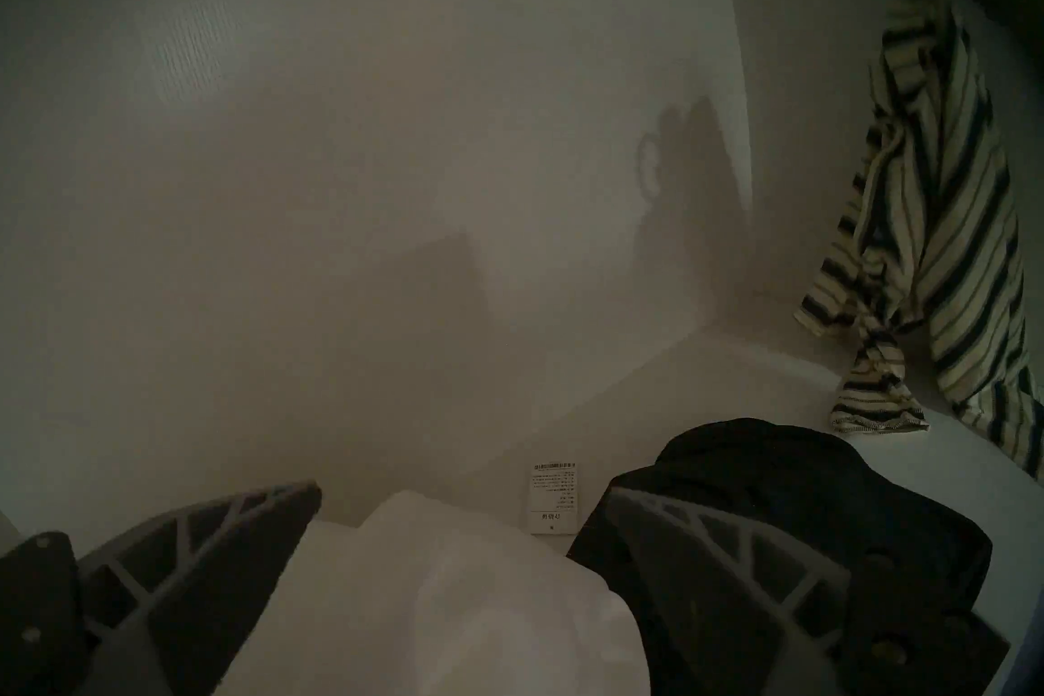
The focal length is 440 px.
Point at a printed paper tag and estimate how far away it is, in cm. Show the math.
Pixel: (552, 498)
Edges: (527, 499), (577, 497)
Size in pixels = √((577 − 527)² + (499 − 497)²) = 50 px
True size ≈ 5.2 cm
Depth = focal length × true size ÷ size in pixels = 440 × 5.2 ÷ 50 = 45.8 cm
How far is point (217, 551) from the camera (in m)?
0.074
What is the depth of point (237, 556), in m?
0.079
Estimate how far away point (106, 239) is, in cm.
28.3
